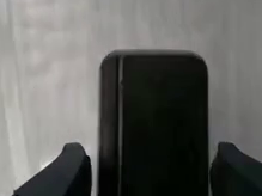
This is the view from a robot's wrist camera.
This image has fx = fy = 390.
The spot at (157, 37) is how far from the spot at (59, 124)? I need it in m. 0.066 meters
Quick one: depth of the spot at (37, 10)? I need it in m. 0.203 meters
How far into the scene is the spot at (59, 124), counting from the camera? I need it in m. 0.196 meters
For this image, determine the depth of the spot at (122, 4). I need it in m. 0.200 meters
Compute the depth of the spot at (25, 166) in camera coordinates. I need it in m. 0.197 meters
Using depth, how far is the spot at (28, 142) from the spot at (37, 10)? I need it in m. 0.070 meters
